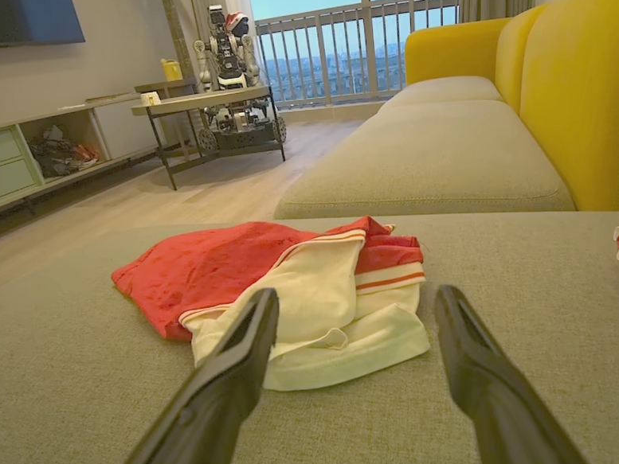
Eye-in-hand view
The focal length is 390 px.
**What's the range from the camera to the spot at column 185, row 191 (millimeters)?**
2292 mm.

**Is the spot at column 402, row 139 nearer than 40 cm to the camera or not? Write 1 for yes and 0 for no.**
0

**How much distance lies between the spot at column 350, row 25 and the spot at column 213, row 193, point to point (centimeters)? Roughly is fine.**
256 cm.

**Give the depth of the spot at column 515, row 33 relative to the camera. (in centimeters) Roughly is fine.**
166 cm.

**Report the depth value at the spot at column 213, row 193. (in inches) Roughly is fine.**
86 in.

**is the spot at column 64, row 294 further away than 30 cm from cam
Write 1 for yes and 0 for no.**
1

